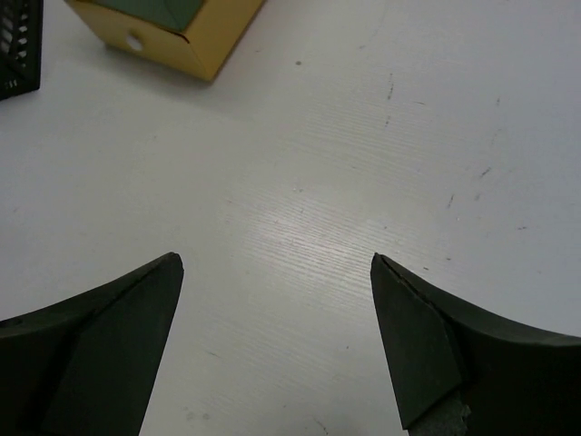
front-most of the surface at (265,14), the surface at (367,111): The surface at (367,111)
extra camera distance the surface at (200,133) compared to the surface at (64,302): 31.2 cm
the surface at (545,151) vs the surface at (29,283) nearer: The surface at (545,151)
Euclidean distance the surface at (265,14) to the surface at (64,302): 44.7 cm
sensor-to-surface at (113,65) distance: 46.0 cm
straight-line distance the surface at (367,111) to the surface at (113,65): 33.5 cm
